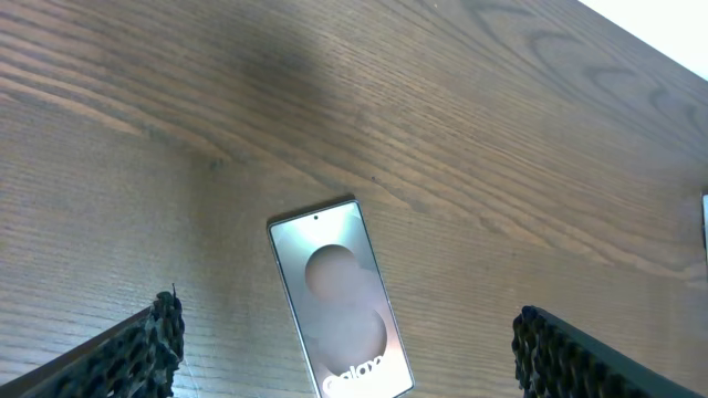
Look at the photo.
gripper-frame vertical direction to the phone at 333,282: Down.
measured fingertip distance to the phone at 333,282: 19.3cm.
